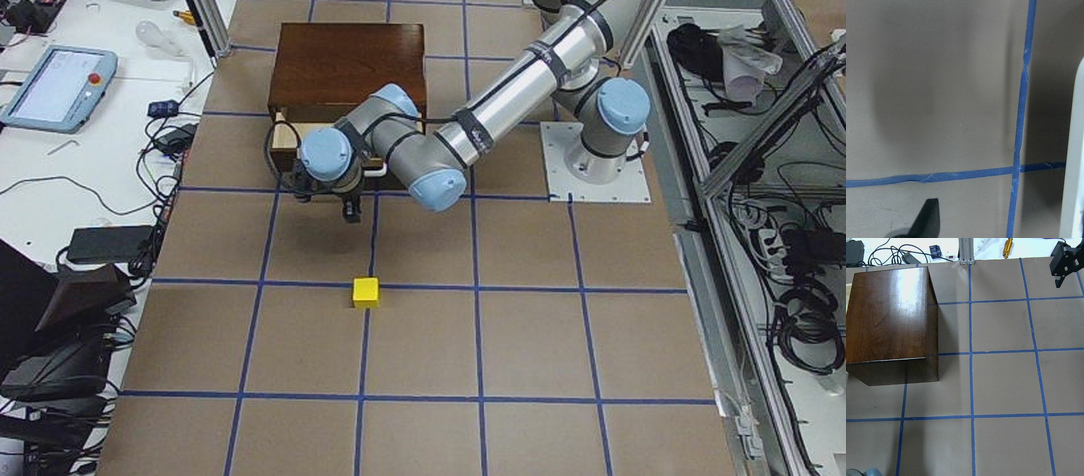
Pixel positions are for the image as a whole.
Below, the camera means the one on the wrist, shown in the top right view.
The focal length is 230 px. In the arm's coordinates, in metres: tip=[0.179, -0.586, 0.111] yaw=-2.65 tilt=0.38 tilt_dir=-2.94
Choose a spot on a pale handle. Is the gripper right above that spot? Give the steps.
Pale handle: pixel (1082, 139)
Going straight down, the gripper lands at: (964, 149)
Gap right in the picture ≈ 0.043 m
Gap up in the picture ≈ 0.046 m
Picture right, in the arm's axes = (cos(yaw), sin(yaw)) = (cos(-2.65), sin(-2.65)) = (-0.882, -0.472)
Picture up, in the arm's axes = (-sin(yaw), cos(yaw)) = (0.472, -0.882)
Move = gap right · picture right + gap up · picture up = 0.043 · (-0.882, -0.472) + 0.046 · (0.472, -0.882) = (-0.016, -0.061) m
New position = tip + move = (0.179, -0.586) + (-0.016, -0.061) = (0.163, -0.647) m
Distance to move = √((-0.016)² + (-0.061)²) = 0.063 m
Lined up (within 0.02 m)? 0.063 ≥ 0.02, so no
